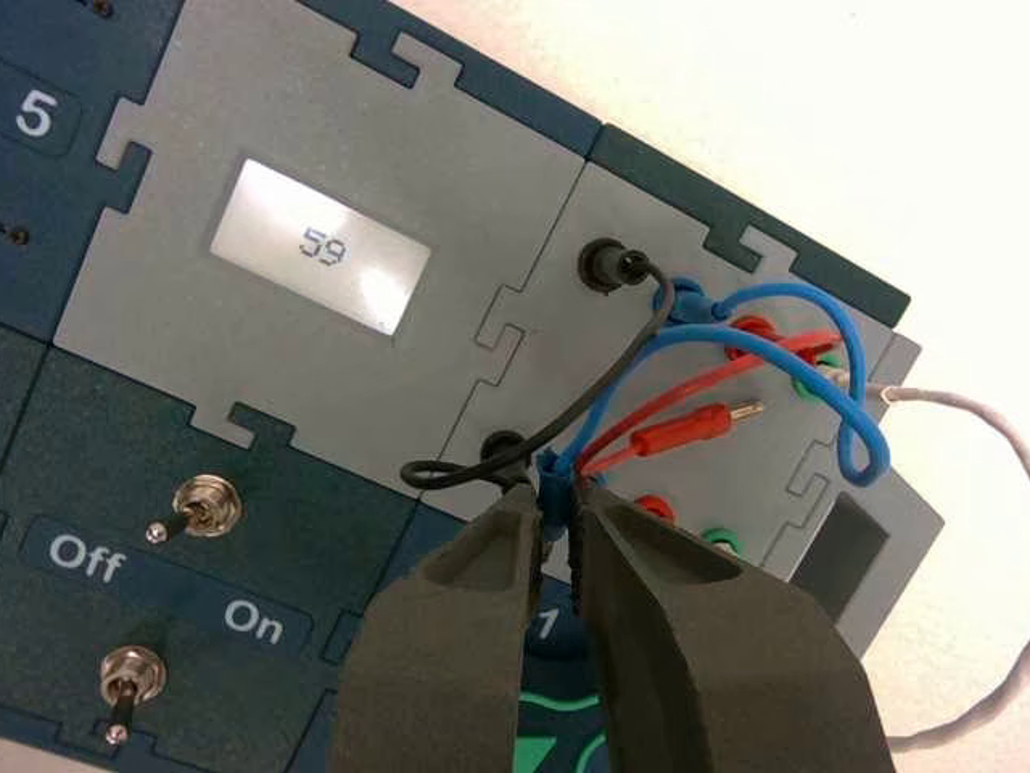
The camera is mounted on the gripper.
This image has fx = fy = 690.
Question: If the small display at x=293, y=234 were pushed directly away from the centre of the photo, which way would it move in the image, right or left?
Answer: Left

Question: Turn the image a quarter turn counterclockwise. Which of the toggle switch at x=208, y=506 or the small display at x=293, y=234 would then be further left?
Answer: The small display

